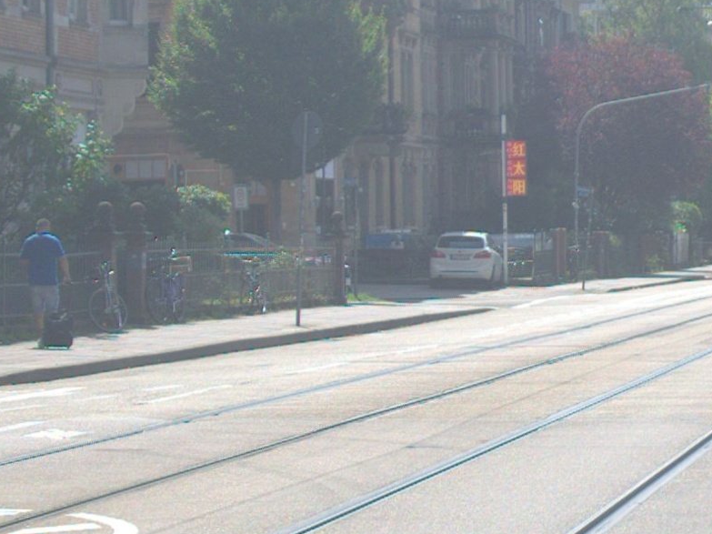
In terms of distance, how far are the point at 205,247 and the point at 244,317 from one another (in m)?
1.36

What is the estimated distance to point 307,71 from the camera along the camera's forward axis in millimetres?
71154

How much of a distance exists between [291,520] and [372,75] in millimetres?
55414

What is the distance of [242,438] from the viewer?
23.1 meters

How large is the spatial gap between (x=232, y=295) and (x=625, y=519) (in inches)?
1437

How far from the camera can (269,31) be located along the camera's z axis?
2827 inches

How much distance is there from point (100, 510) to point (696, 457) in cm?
476

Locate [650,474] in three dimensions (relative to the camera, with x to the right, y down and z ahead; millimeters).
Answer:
(1807, 1266, 19067)

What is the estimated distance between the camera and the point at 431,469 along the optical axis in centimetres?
1997

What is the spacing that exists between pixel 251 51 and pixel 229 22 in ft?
3.50

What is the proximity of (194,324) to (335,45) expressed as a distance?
24.4 m

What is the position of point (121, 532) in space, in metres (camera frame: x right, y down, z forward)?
(-1.20, 1.35, 16.04)

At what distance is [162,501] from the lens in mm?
17921

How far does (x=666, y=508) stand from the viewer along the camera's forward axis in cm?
1668

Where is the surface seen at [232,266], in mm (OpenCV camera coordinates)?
(-2088, -10, 52848)

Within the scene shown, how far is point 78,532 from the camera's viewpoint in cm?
1595

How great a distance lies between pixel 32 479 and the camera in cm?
1965

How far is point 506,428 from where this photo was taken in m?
23.7
